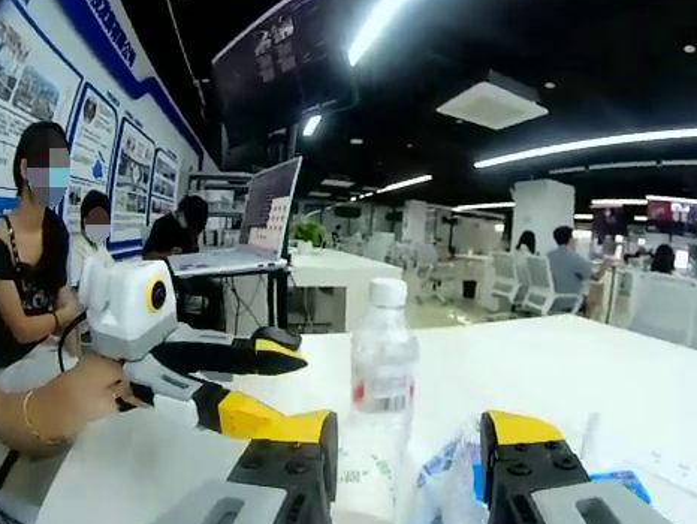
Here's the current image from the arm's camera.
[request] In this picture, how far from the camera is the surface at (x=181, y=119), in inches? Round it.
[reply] Approximately 139 in.
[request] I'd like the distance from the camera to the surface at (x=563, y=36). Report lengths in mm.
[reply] 1741 mm from the camera.
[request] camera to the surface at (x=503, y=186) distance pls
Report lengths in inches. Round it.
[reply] Around 192 in.
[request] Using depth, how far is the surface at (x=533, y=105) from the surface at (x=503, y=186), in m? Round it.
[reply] The distance is about 2.37 m.
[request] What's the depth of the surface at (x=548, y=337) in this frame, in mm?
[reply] Around 660 mm.
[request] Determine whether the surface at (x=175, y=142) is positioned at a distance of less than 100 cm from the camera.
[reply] No.
